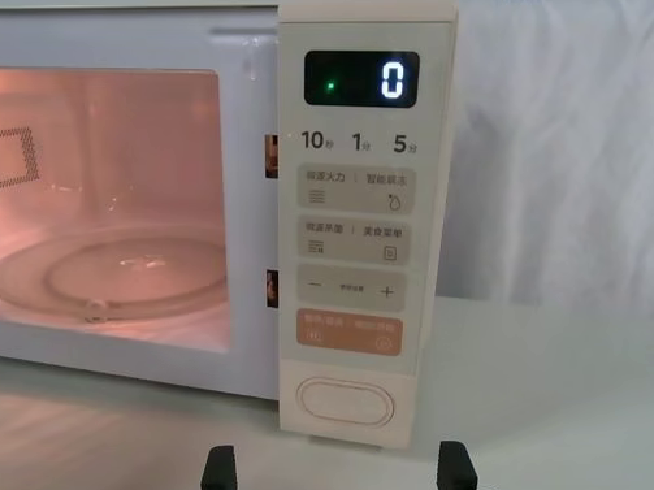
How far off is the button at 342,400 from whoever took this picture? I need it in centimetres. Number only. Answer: 30.1
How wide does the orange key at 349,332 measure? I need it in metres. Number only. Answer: 0.022
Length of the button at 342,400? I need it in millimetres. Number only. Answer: 57
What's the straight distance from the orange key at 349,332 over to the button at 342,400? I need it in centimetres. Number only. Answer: 4.6
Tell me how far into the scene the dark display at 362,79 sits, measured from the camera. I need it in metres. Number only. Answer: 0.234
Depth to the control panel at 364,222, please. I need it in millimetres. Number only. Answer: 259
